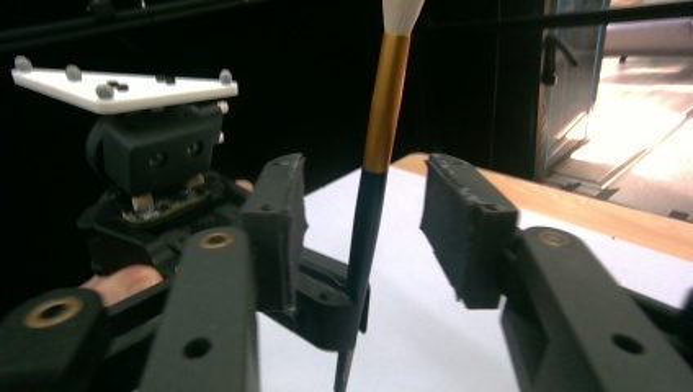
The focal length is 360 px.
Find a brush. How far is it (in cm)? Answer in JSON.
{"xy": [401, 20], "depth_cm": 7.9}
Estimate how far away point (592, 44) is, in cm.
159.5
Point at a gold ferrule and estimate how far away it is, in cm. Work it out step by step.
Position in the image: (383, 118)
Edge pixels: (375, 172), (396, 35)
Apparent span = sqrt((396 - 375)^2 + (172 - 35)^2) = 139 px
True span ≈ 3.4 cm
Distance from the camera = focal length * true span / apparent span = 360 * 3.4 / 139 = 8.8 cm
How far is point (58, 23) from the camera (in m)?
0.91
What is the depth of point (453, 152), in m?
1.60
